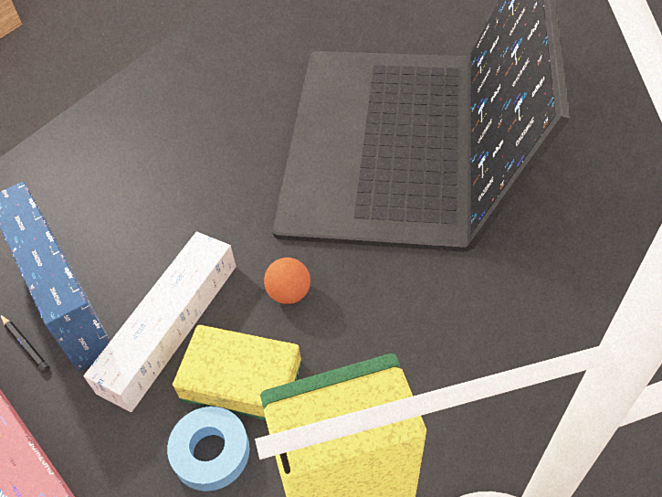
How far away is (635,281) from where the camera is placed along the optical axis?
0.234 metres

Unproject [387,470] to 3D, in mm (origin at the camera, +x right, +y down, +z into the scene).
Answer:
(23, 91, 291)

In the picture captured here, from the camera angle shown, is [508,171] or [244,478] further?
[508,171]

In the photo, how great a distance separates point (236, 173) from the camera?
2.769ft

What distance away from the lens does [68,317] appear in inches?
24.82

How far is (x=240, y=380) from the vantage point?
64.1 centimetres

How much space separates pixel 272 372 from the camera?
644mm

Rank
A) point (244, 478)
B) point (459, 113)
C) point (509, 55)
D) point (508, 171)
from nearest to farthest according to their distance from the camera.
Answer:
1. point (244, 478)
2. point (508, 171)
3. point (509, 55)
4. point (459, 113)

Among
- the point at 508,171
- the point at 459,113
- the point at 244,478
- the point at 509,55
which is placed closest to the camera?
the point at 244,478

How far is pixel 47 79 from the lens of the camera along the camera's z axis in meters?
2.059

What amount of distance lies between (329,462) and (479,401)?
41.5 centimetres

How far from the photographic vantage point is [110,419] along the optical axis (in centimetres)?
65.9

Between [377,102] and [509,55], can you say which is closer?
[509,55]

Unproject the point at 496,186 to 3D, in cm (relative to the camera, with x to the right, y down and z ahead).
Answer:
(16.5, -6.1, 70.4)

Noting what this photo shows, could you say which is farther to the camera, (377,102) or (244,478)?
(377,102)

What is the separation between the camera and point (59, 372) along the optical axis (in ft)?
2.270

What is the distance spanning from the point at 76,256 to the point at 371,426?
24.11 inches

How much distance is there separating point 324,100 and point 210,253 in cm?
28.5

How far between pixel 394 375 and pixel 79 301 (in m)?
0.429

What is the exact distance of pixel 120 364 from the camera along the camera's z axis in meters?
0.649

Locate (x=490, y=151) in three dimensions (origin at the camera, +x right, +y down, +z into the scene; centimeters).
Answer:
(16.9, -10.3, 74.8)

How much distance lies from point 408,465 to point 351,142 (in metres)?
0.597

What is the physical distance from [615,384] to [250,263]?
1.740 ft
